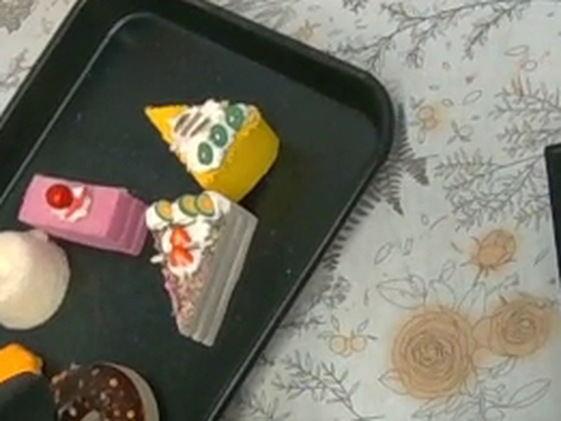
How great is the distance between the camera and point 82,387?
0.468 meters

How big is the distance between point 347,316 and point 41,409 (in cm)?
31.7

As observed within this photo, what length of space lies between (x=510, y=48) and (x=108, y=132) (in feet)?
0.785

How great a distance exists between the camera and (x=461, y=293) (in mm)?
430

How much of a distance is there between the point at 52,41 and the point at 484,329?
12.52 inches

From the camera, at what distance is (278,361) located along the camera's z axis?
0.459 m

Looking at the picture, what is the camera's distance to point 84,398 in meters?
0.464

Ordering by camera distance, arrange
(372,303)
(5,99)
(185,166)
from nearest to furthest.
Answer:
(372,303) < (185,166) < (5,99)

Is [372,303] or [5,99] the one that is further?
[5,99]

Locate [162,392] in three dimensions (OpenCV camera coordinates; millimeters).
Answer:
(-61, 94, 480)

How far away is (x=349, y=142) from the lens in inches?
19.11

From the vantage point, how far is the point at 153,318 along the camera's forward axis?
49.9 cm

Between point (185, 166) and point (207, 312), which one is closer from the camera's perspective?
point (207, 312)

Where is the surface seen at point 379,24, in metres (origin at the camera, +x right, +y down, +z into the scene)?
(0.054, -0.099, 0.505)

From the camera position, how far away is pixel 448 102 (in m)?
0.471

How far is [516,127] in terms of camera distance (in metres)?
0.449

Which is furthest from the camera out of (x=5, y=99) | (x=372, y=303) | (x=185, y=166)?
(x=5, y=99)

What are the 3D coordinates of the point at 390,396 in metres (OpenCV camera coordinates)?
(0.051, 0.087, 0.427)

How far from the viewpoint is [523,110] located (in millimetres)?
450

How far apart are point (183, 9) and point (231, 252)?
0.511ft

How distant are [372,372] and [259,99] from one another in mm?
172

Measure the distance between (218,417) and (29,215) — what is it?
0.167 meters
